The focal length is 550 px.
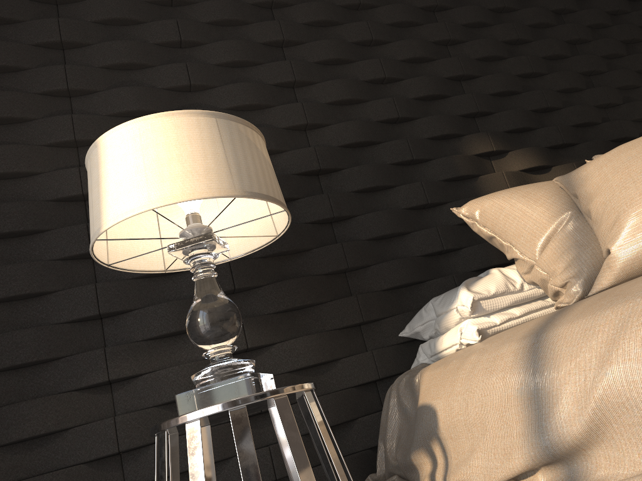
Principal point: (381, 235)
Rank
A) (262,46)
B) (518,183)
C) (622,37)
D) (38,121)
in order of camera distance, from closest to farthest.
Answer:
(38,121), (262,46), (518,183), (622,37)

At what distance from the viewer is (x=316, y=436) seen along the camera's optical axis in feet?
4.34

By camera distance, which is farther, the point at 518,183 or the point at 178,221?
the point at 518,183

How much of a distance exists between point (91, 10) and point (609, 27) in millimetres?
2564

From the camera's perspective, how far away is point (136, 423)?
1.57 meters

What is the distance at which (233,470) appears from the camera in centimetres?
162

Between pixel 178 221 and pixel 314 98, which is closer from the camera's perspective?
pixel 178 221

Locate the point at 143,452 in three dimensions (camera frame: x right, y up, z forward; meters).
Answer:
(-0.68, -0.62, 1.57)

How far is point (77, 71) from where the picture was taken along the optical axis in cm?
190

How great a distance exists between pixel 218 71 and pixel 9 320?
43.9 inches

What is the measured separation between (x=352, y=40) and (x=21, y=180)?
1.37 m

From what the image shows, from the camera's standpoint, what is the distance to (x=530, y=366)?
3.50ft

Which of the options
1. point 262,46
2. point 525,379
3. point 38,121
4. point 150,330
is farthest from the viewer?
point 262,46

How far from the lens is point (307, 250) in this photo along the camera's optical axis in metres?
1.96

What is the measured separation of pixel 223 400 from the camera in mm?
1148

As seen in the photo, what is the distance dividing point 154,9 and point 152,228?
108cm

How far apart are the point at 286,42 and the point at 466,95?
81 cm

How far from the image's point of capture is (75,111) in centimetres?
189

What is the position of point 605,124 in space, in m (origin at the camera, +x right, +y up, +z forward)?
(1.11, 0.55, 2.73)

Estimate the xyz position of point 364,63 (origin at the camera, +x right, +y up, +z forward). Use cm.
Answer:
(-7, 73, 235)

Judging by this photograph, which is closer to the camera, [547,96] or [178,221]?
[178,221]

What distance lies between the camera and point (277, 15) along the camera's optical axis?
2335 millimetres

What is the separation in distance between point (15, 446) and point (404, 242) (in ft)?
4.44
